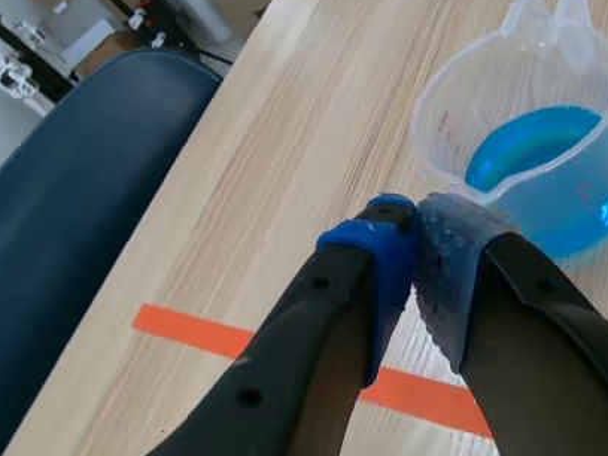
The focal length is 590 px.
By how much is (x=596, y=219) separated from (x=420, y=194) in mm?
121

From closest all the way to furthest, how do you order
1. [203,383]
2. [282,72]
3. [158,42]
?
1. [203,383]
2. [282,72]
3. [158,42]

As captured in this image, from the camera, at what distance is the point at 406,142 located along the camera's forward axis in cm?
39.3

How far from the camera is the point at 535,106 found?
0.299m

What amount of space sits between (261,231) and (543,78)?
22.0 centimetres

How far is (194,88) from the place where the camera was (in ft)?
1.897

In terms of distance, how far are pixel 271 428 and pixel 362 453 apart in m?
0.243

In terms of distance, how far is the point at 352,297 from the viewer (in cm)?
8.9

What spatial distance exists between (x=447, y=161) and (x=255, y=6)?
2.011m

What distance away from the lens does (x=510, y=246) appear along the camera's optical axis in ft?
0.320

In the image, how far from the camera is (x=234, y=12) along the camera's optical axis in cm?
216.2

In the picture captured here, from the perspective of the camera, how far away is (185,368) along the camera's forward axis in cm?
39.0

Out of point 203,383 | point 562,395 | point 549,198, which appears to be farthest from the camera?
point 203,383

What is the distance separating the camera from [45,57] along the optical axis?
1.799 meters

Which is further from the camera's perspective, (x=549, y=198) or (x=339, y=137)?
(x=339, y=137)

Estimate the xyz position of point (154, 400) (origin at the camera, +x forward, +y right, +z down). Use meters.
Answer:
(0.390, -0.096, 0.112)

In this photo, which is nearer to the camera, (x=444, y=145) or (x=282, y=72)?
(x=444, y=145)

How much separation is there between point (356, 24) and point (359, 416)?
0.344m

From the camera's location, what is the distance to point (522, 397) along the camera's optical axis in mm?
88

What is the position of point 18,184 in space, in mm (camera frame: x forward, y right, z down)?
(554, -257, -40)

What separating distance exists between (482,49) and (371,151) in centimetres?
14.3

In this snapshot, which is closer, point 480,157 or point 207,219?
point 480,157

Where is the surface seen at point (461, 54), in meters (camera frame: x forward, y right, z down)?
(0.274, 0.075, -0.083)
